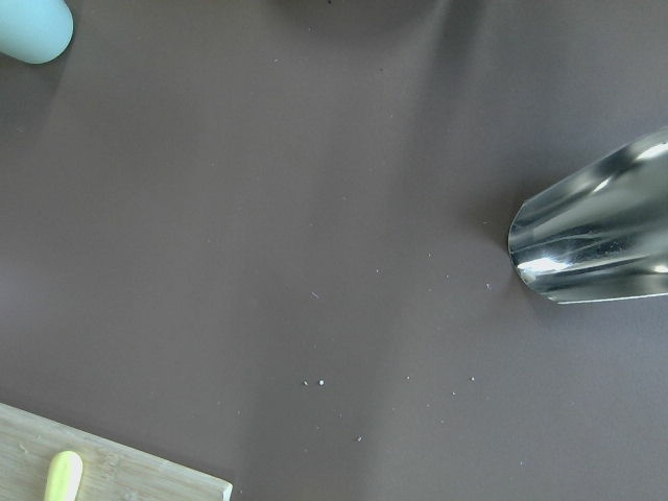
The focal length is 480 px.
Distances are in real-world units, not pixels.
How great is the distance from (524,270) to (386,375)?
0.383ft

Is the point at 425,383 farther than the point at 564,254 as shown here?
Yes

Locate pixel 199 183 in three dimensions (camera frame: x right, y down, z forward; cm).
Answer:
(-10.1, -4.9, 35.9)

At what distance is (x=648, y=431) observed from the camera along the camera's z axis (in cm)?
31.1

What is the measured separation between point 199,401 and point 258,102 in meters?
0.222

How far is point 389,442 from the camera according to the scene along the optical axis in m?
0.329

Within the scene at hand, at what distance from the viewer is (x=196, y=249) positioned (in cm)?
35.5

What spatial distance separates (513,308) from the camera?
1.072 ft

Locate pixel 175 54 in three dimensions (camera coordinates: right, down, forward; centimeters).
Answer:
(-12.2, -14.9, 36.9)

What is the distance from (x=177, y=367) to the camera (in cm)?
35.0

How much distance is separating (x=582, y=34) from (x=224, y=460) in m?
0.390

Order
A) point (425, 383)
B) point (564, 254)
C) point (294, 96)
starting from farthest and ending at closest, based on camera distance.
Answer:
point (294, 96), point (425, 383), point (564, 254)

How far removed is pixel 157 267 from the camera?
357 millimetres

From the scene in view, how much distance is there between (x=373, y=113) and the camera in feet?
1.142

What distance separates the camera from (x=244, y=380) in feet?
1.127

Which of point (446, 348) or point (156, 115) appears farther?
point (156, 115)

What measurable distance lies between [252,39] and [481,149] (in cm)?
18.9

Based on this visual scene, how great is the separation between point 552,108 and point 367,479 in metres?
0.285

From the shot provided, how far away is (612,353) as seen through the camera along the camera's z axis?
1.042ft

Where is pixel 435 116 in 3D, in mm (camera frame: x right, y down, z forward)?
(71, -94, 343)

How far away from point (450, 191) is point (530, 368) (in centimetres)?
13.1

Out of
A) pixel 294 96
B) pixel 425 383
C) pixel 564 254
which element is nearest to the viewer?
pixel 564 254

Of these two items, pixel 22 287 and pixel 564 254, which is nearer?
pixel 564 254
